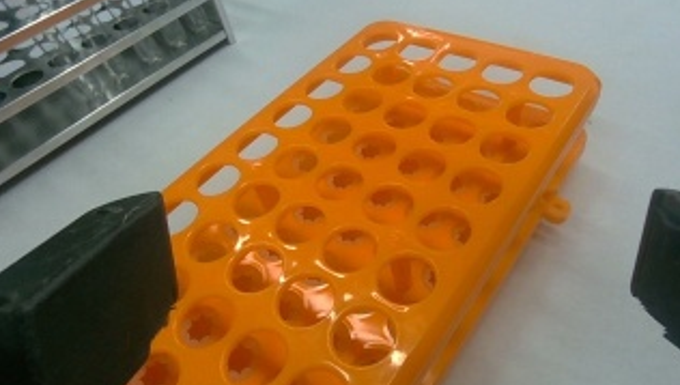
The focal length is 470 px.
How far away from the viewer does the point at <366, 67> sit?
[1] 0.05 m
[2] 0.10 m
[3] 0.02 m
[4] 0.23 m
[4]
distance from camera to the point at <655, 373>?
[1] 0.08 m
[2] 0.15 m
[2]
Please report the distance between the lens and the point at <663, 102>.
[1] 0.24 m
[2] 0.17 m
[1]
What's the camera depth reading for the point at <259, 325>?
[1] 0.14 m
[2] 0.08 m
[1]
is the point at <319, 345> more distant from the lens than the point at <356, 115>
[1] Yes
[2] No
[2]
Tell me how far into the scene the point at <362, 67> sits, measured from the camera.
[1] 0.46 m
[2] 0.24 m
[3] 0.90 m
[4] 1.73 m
[2]
